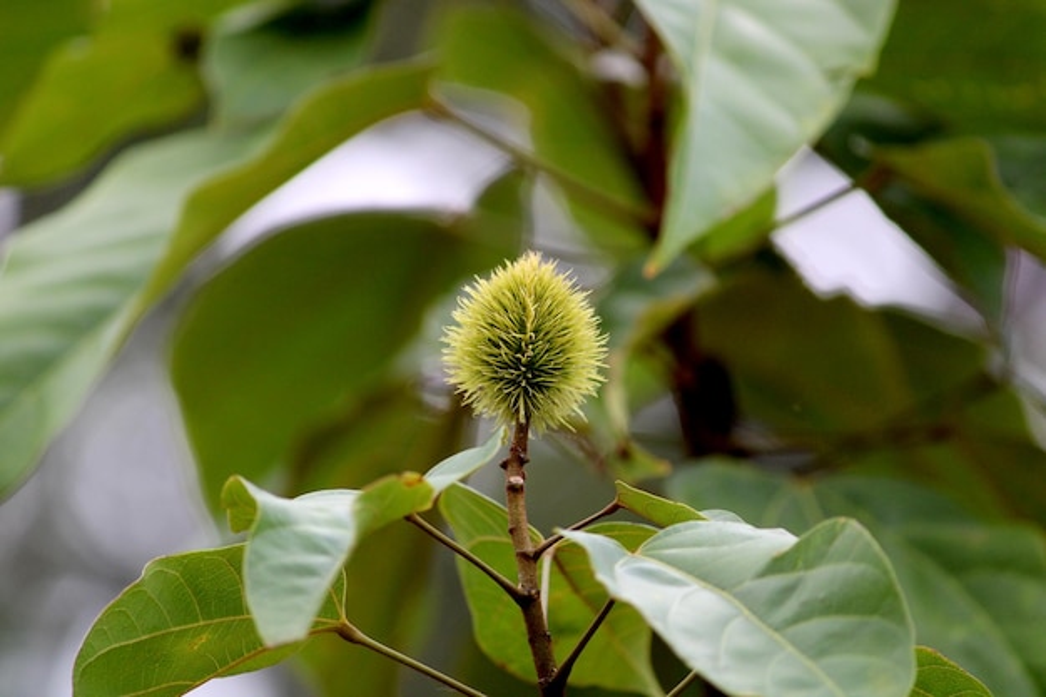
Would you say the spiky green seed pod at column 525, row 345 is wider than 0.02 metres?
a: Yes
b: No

a

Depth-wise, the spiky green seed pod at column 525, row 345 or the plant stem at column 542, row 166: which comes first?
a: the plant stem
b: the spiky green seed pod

b

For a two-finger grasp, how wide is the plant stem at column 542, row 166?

0.004 metres

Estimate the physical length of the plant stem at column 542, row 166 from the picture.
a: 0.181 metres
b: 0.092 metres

b

